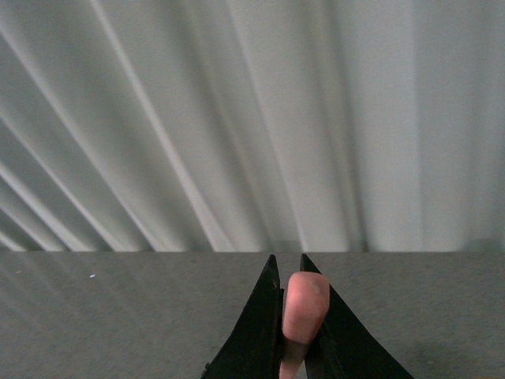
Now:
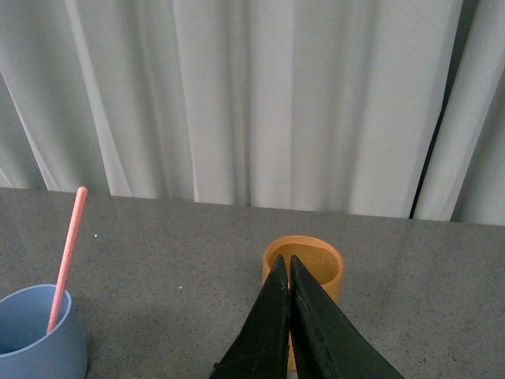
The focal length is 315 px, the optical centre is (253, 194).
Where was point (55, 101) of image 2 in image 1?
[145, 177]
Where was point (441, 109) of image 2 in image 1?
out of view
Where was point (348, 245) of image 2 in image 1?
out of view
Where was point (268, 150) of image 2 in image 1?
[390, 195]
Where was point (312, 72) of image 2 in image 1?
[445, 97]
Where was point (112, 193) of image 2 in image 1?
[217, 251]
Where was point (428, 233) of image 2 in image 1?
out of view
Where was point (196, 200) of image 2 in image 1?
[304, 250]
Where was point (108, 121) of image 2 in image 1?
[200, 192]
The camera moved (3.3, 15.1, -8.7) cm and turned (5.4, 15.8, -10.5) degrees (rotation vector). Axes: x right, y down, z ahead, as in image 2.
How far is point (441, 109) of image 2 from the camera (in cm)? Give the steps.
Match in image 1: out of view, so can't triangulate
Estimated depth ≈ 52.9 cm
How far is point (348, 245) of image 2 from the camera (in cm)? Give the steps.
Match in image 1: out of view, so can't triangulate
Estimated depth ≈ 53.3 cm
